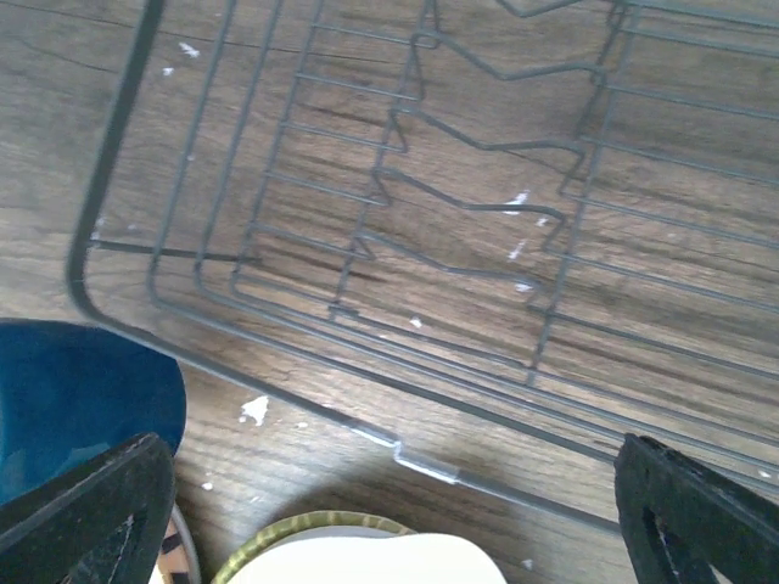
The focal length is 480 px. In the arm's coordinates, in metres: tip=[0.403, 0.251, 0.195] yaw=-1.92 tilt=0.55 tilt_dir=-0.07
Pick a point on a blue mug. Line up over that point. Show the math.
Blue mug: at (82, 388)
Spot straight below the gripper: (446, 380)
Gap right in the picture ≈ -0.132 m
Gap up in the picture ≈ 0.005 m
Picture right, in the arm's axes = (cos(yaw), sin(yaw)) = (cos(-1.92), sin(-1.92)) = (-0.342, -0.940)
Picture up, in the arm's axes = (-sin(yaw), cos(yaw)) = (0.940, -0.342)
Move = gap right × picture right + gap up × picture up = -0.132 × (-0.342, -0.940) + 0.005 × (0.940, -0.342) = (0.050, 0.122) m
New position = tip + move = (0.403, 0.251) + (0.050, 0.122) = (0.453, 0.373) m
Distance to move = √(0.050² + 0.122²) = 0.132 m
Lined up before moving (within 0.02 m)? 0.132 ≥ 0.02, so no
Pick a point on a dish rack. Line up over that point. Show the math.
Dish rack: at (715, 236)
Spot straight below the gripper: (446, 380)
Gap right in the picture ≈ 0.141 m
Gap up in the picture ≈ 0.078 m
Picture right, in the arm's axes = (cos(yaw), sin(yaw)) = (cos(-1.92), sin(-1.92)) = (-0.342, -0.940)
Picture up, in the arm's axes = (-sin(yaw), cos(yaw)) = (0.940, -0.342)
Move = gap right × picture right + gap up × picture up = 0.141 × (-0.342, -0.940) + 0.078 × (0.940, -0.342) = (0.025, -0.159) m
New position = tip + move = (0.403, 0.251) + (0.025, -0.159) = (0.428, 0.092) m
Distance to move = √(0.025² + (-0.159)²) = 0.161 m
Lined up before moving (within 0.02 m)? 0.161 ≥ 0.02, so no
